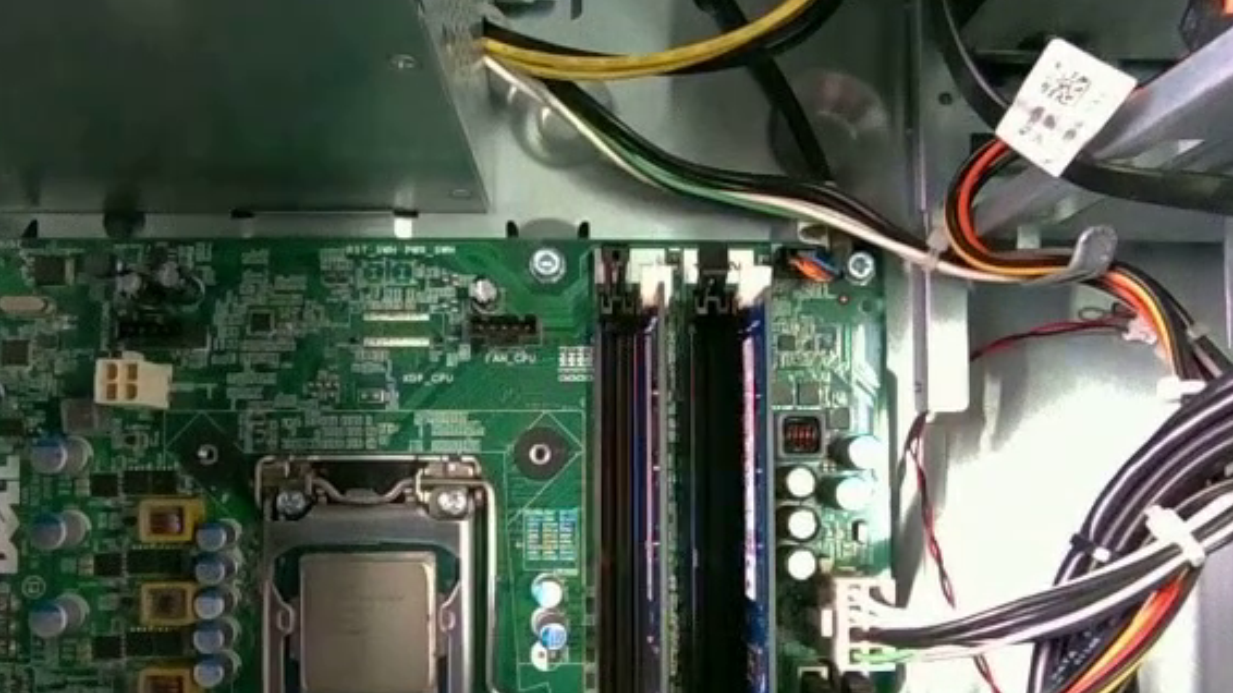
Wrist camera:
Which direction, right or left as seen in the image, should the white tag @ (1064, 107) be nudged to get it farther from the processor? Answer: Right.
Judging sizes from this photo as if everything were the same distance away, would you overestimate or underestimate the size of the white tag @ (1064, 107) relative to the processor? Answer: Overestimate.
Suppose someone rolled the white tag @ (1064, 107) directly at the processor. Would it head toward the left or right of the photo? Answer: Left.
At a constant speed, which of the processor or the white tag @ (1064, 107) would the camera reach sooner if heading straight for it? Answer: The white tag.
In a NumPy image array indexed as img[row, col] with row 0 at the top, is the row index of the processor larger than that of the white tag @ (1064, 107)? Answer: Yes.
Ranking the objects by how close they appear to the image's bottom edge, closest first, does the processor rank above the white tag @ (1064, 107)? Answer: Yes.
